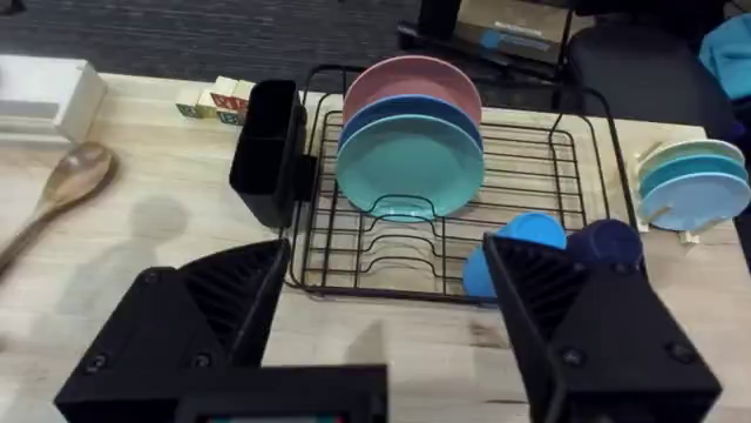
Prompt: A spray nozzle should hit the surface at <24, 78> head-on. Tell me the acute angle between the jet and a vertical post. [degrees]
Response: 1

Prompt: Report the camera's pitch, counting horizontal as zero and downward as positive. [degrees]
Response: 65

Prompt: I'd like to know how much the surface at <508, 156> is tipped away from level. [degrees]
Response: 0

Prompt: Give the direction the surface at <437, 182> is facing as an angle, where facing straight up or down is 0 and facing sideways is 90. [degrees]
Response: 70

